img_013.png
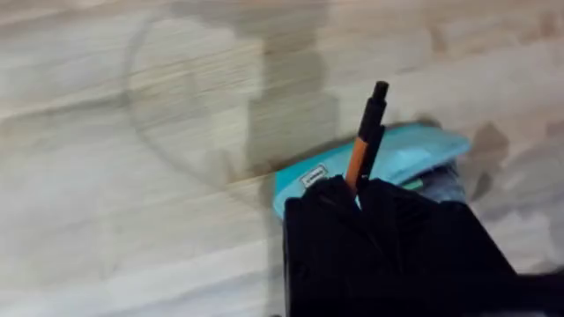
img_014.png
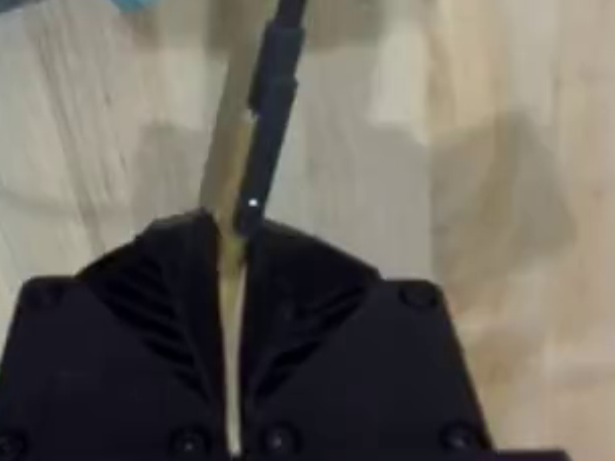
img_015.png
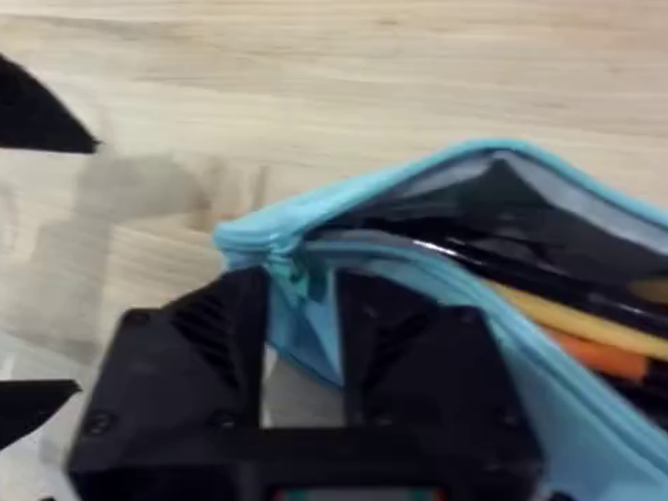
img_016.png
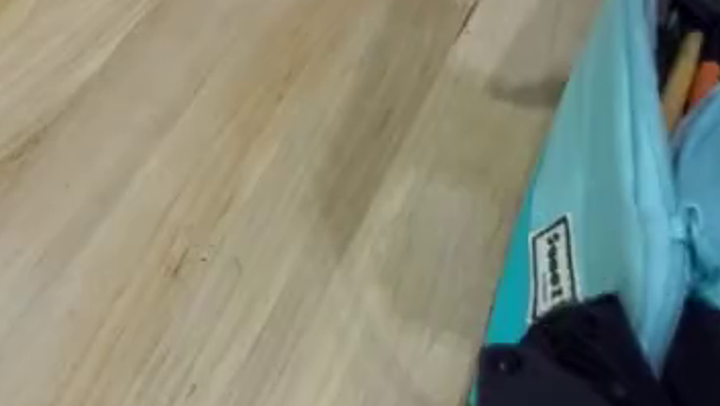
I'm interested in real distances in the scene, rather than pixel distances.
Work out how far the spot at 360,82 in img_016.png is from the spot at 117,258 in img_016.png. It's about 0.125 meters.
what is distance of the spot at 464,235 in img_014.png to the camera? The spot at 464,235 in img_014.png sits about 0.308 meters away.
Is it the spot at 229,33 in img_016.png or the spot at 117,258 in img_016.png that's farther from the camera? The spot at 229,33 in img_016.png, by depth.
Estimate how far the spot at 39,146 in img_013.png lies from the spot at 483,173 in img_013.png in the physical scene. 0.579 meters
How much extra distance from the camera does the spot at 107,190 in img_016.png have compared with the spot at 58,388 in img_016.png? It's 0.047 meters farther away.
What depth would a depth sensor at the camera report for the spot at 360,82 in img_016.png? 0.336 meters.
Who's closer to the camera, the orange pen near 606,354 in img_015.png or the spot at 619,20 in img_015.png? The orange pen near 606,354 in img_015.png is closer to the camera.
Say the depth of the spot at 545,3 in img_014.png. 0.262 meters, roughly.
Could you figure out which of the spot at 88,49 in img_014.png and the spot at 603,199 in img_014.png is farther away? The spot at 603,199 in img_014.png is the farther one.
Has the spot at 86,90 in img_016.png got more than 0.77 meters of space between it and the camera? no
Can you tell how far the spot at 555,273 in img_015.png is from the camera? 0.219 meters or so.
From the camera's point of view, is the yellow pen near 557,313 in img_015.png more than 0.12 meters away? yes
